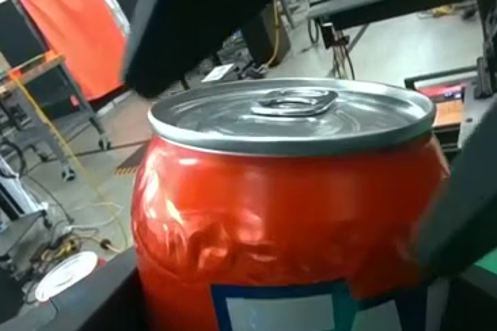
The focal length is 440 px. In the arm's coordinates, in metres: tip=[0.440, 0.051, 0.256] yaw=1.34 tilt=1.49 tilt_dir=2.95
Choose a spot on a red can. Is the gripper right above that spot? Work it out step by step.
Red can: pixel (293, 170)
Going straight down, the gripper lands at: (288, 263)
Gap right in the picture ≈ 0.012 m
Gap up in the picture ≈ -0.027 m, ignoring height (the point only appears above the landing spot because of the viewpoint)
Picture right, in the arm's axes = (cos(yaw), sin(yaw)) = (cos(1.34), sin(1.34)) = (0.229, 0.973)
Picture up, in the arm's axes = (-sin(yaw), cos(yaw)) = (-0.973, 0.229)
Move = gap right × picture right + gap up × picture up = 0.012 × (0.229, 0.973) + (-0.027) × (-0.973, 0.229) = (0.029, 0.005) m
New position = tip + move = (0.440, 0.051) + (0.029, 0.005) = (0.469, 0.056) m
Length of the move = √(0.029² + 0.005²) = 0.029 m
Lined up (within 0.02 m)? 0.029 ≥ 0.02, so no
